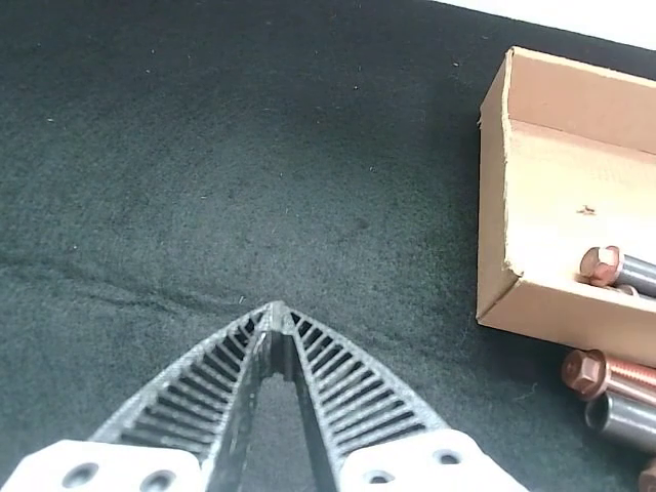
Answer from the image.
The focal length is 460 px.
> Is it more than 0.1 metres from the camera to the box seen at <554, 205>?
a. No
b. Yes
b
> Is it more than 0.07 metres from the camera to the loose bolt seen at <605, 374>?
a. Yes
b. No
a
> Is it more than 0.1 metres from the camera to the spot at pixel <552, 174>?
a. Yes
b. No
a
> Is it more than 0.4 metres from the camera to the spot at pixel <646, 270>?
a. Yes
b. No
b
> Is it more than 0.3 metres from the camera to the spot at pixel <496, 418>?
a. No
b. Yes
a
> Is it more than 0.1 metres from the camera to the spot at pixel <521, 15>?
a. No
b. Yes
b
